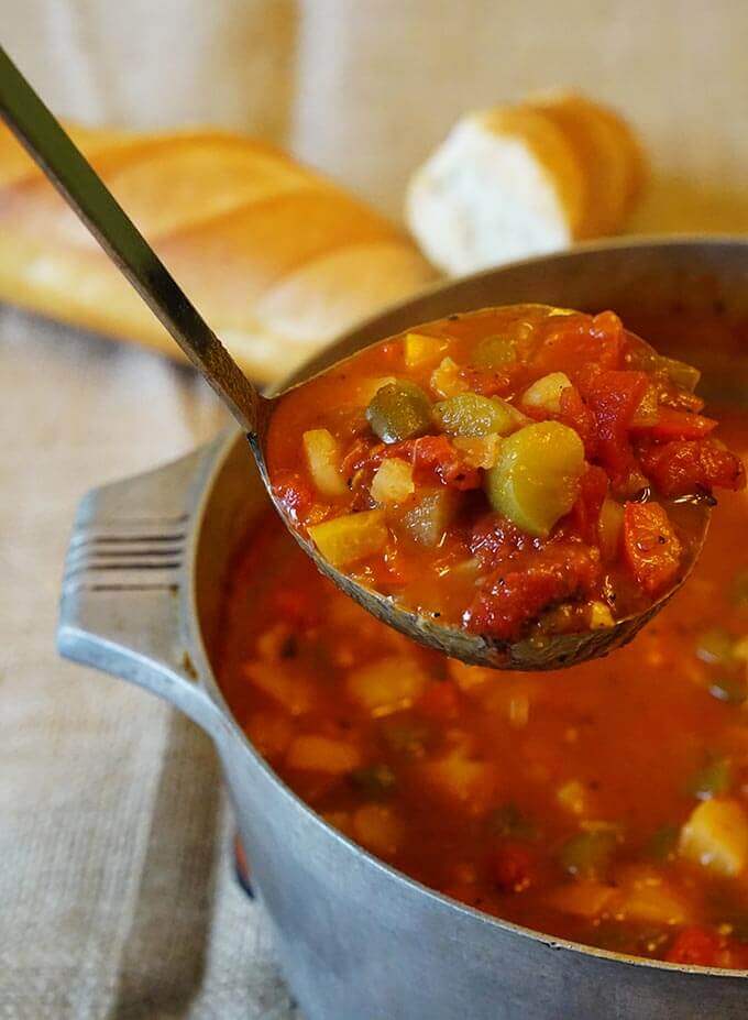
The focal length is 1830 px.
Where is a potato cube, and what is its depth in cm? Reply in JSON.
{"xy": [351, 537], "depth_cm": 40.0}
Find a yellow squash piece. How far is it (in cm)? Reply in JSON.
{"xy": [537, 475], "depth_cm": 38.5}
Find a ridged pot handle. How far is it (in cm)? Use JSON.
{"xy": [136, 582], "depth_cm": 45.7}
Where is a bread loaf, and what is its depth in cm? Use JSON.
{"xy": [525, 182], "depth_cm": 71.3}
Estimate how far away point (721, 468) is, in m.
0.415
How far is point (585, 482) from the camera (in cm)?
40.0
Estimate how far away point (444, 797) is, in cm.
48.2
